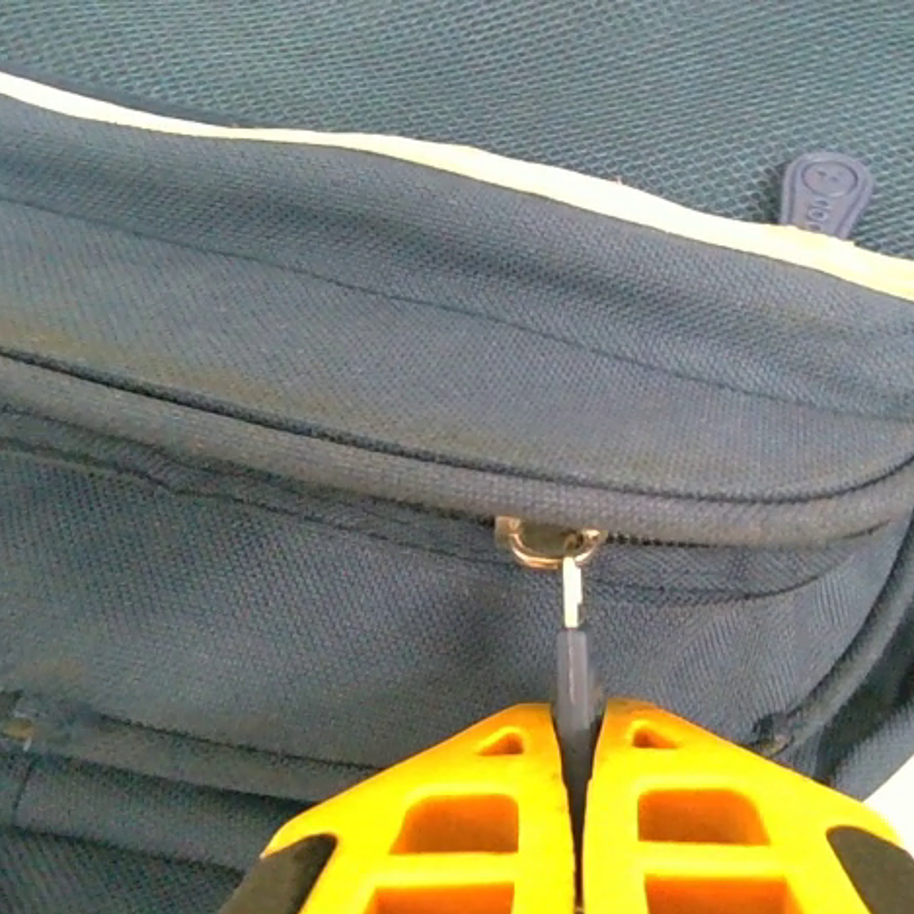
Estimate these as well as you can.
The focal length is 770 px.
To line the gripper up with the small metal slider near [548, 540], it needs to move 0.2 inches to the left.
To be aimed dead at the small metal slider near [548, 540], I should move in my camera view up.
